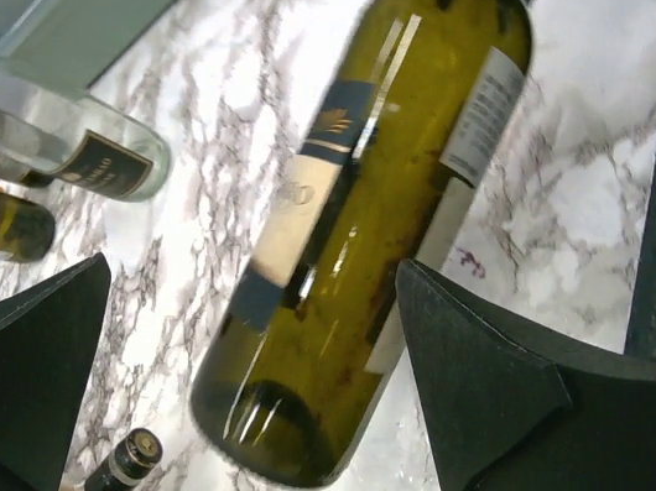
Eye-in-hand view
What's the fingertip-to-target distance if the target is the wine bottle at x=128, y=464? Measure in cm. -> 24.4 centimeters.
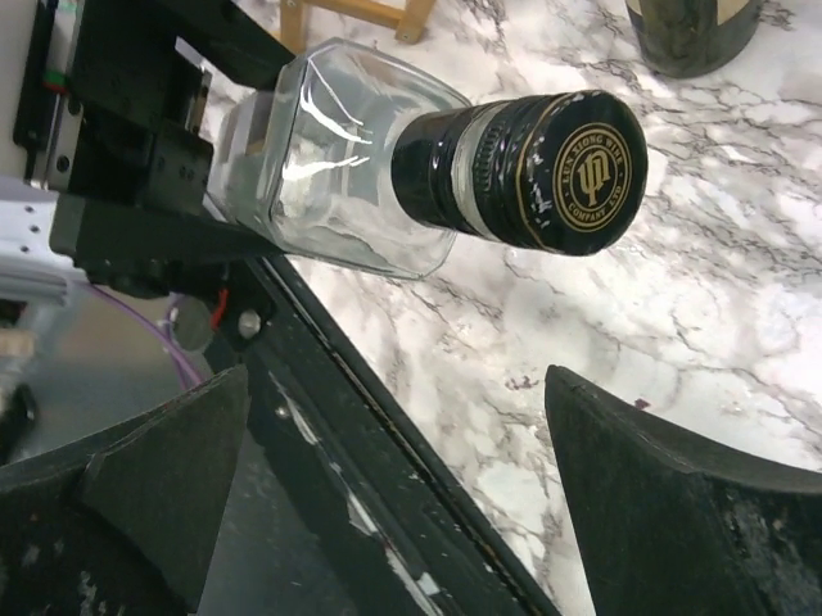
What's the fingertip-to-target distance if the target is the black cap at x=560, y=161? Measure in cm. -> 8.6 centimeters.
